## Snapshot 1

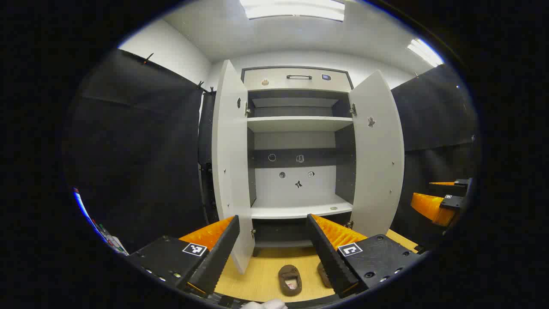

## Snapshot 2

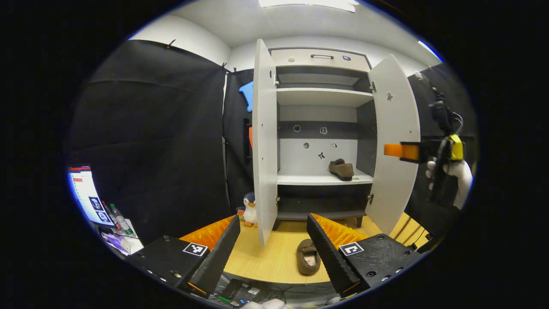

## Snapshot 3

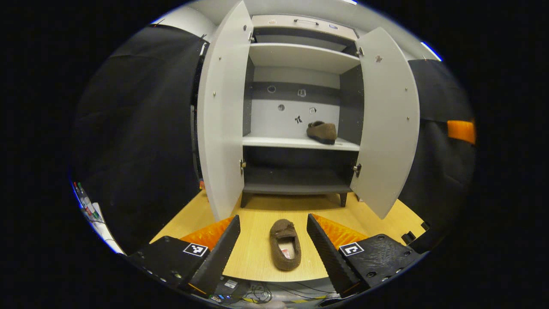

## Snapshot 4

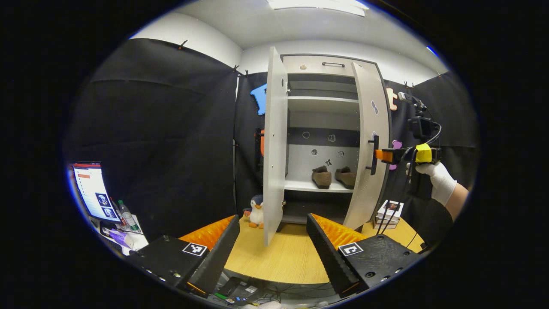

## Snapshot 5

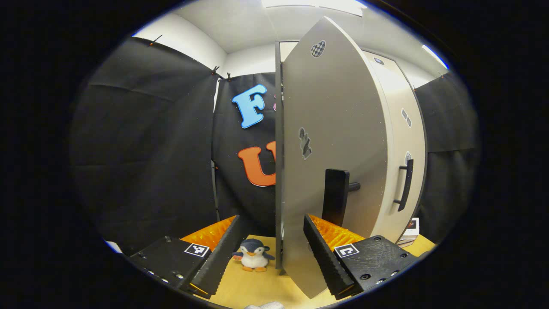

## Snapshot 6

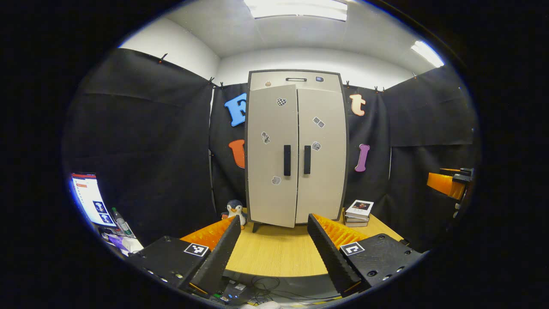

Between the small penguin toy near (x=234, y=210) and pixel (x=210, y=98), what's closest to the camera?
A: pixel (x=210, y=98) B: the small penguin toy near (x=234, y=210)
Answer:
B
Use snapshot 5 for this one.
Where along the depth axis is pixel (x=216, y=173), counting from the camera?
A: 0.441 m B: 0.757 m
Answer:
B
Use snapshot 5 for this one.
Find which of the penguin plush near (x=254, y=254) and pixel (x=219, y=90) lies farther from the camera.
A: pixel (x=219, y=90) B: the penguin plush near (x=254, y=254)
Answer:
A
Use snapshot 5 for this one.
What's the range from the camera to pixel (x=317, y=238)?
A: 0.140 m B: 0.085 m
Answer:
B
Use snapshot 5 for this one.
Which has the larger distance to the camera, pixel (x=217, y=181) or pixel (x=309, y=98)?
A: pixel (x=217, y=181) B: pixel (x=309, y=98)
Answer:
A
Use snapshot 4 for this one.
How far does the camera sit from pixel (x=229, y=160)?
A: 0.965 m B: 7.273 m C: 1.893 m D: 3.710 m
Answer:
A
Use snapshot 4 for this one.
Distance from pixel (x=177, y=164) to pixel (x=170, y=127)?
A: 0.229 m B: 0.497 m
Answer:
A
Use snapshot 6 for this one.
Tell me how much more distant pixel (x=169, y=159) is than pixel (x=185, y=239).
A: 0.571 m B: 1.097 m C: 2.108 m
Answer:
A
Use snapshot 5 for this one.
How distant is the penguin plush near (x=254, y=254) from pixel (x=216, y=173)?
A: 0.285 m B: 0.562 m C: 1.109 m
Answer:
B
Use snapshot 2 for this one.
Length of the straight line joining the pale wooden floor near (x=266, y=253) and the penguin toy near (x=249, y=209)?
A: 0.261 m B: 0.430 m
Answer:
A
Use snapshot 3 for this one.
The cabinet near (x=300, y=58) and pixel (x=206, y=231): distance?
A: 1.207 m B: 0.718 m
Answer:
B
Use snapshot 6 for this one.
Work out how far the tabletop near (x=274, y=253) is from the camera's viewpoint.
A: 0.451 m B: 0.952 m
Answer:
A
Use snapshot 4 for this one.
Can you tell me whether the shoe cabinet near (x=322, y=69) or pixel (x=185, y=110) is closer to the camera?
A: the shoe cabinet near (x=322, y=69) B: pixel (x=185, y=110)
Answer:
A
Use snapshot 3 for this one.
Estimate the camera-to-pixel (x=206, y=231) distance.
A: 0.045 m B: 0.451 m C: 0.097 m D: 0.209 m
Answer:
C
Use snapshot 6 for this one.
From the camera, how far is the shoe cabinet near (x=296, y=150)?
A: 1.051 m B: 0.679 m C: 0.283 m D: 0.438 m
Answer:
D
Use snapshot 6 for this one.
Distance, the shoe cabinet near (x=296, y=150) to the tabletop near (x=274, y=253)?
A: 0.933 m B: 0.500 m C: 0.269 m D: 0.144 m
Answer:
B
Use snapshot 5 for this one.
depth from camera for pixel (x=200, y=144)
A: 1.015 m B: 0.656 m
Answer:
B
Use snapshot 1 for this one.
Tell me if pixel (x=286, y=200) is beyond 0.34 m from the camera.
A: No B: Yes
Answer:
B
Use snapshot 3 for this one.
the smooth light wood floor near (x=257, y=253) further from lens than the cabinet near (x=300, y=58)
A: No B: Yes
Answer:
A
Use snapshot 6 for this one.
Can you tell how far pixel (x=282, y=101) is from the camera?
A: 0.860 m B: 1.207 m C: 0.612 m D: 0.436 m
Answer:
D
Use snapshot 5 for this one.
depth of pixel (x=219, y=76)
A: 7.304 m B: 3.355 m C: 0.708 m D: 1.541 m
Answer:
C
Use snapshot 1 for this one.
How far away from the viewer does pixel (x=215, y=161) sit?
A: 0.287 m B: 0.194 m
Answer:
A
